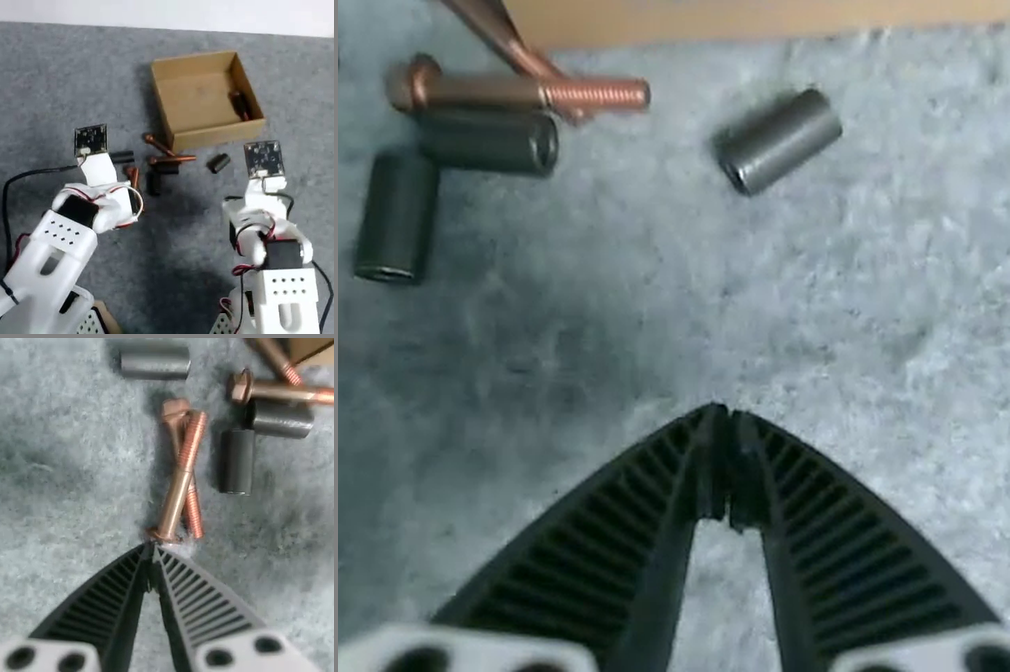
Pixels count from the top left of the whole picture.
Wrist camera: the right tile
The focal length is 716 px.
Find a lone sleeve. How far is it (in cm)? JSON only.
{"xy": [778, 142], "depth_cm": 20.1}
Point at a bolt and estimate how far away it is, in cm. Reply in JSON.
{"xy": [515, 89], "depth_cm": 20.4}
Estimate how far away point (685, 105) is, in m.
0.219
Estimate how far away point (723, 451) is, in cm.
12.3
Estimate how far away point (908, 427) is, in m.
0.193
